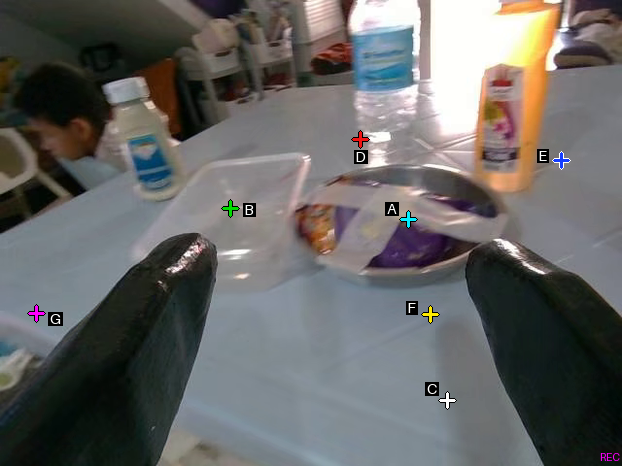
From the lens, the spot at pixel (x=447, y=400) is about 20.9 centimetres away.
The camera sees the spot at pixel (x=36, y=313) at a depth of 33.9 centimetres.
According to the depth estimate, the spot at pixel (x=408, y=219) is 30.4 centimetres from the camera.
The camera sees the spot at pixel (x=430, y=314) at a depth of 26.4 centimetres.
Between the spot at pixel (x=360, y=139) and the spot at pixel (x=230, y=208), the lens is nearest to the spot at pixel (x=230, y=208).
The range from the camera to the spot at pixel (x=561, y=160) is 42.0 centimetres.
